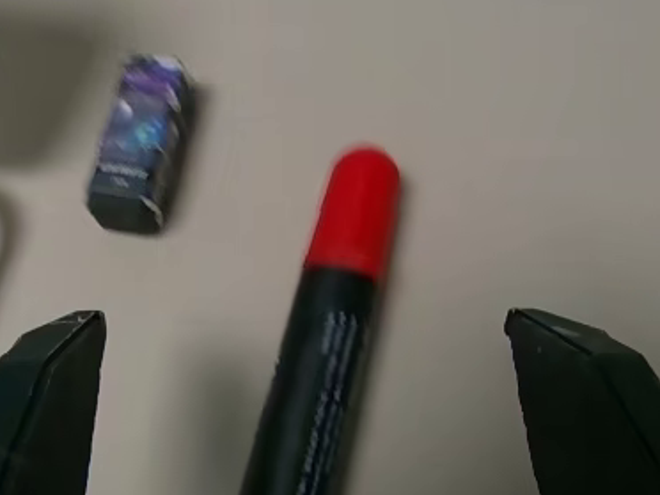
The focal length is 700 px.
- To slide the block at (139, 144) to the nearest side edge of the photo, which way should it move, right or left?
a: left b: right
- a: left
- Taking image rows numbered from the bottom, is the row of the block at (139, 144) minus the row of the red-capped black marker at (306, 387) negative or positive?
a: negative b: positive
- b: positive
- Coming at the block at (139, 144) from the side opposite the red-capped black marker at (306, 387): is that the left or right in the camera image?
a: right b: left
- b: left
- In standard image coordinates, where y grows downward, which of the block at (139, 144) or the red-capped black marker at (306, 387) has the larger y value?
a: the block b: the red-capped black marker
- b: the red-capped black marker
